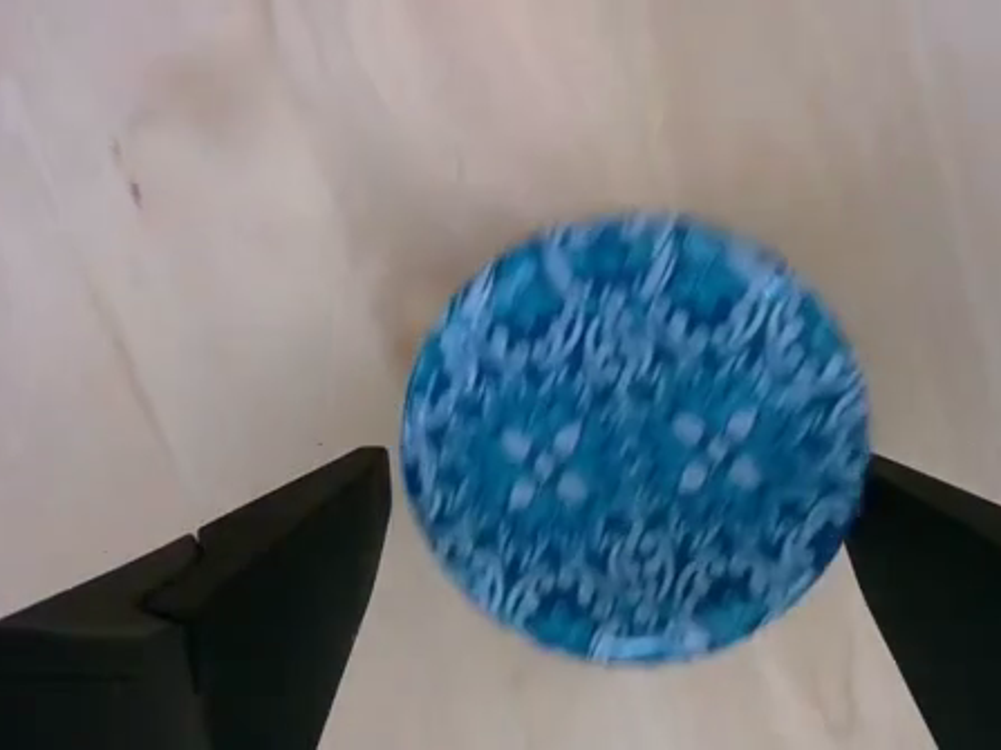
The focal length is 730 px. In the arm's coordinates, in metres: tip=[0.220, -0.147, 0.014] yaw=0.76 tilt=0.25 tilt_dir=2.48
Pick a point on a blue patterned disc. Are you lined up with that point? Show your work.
Blue patterned disc: pixel (632, 437)
Spot straight below the gripper: (611, 481)
Gap right in the image ≈ 0.002 m
Gap up in the image ≈ 0.009 m
Image right, in the arm's axes = (cos(yaw), sin(yaw)) = (cos(0.76), sin(0.76)) = (0.725, 0.689)
Image up, in the arm's axes = (-sin(yaw), cos(yaw)) = (-0.689, 0.725)
Move = gap right * image right + gap up * image up = 0.002 * (0.725, 0.689) + 0.009 * (-0.689, 0.725) = (-0.005, 0.008) m
Target = tip + move = (0.220, -0.147) + (-0.005, 0.008) = (0.215, -0.139) m
Length of the move = sqrt((-0.005)^2 + 0.008^2) = 0.009 m
Lined up (within 0.02 m)? 0.009 < 0.02, so yes
